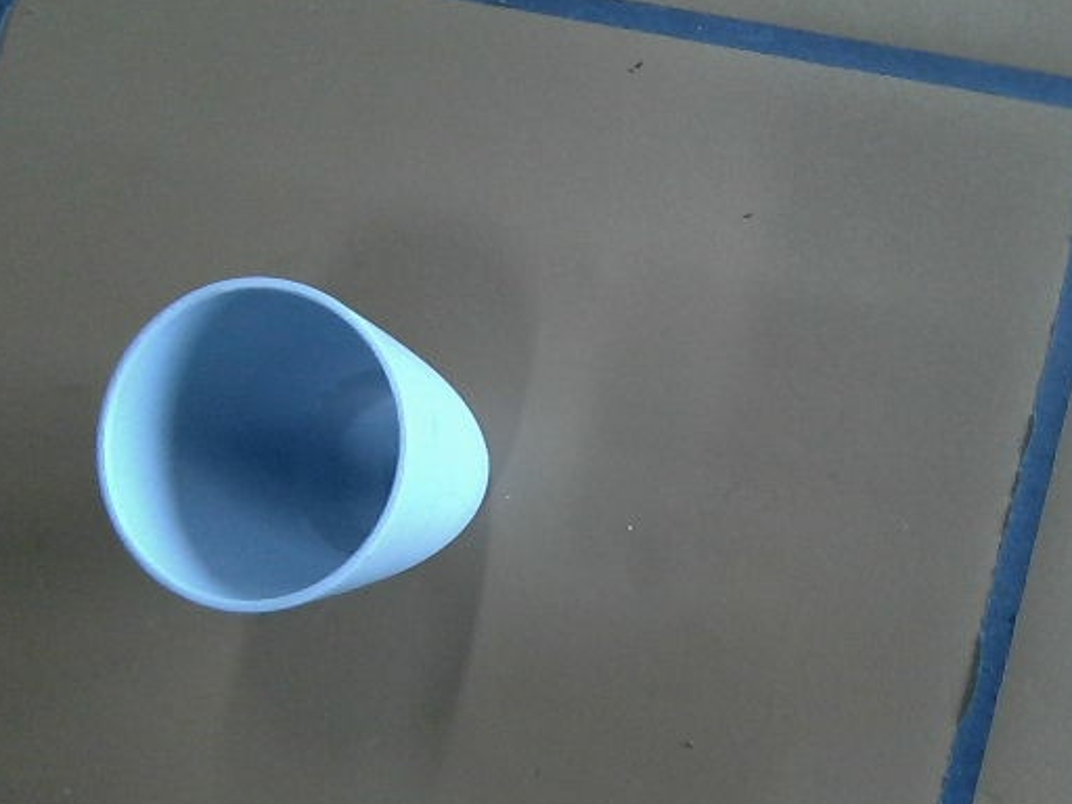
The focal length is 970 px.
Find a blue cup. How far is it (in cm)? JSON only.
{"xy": [289, 459], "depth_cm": 31.5}
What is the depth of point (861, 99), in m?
0.321
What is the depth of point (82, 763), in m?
0.342
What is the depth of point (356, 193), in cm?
34.0
